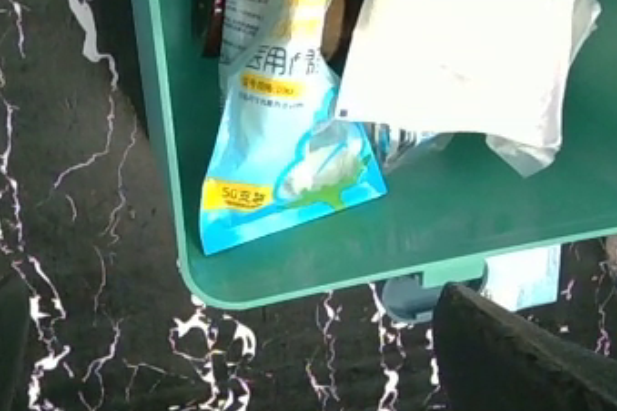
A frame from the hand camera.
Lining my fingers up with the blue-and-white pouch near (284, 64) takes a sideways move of 19 millimetres right.
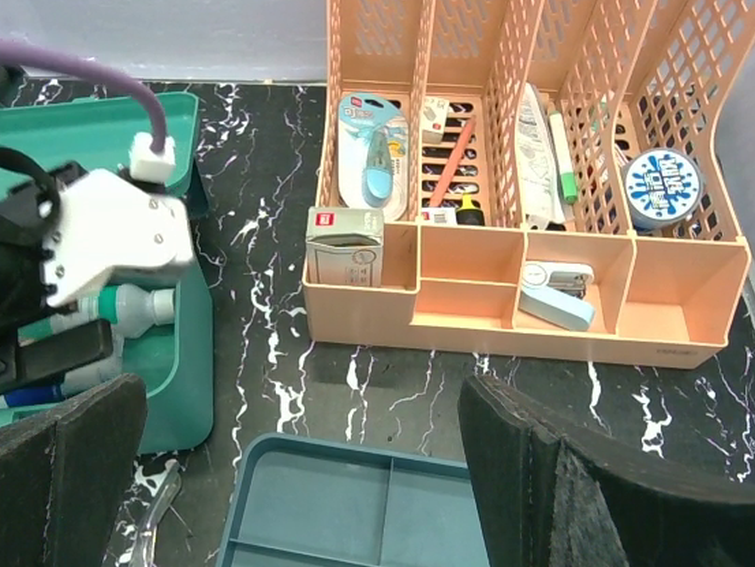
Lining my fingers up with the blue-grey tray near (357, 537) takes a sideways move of 28 millimetres right.
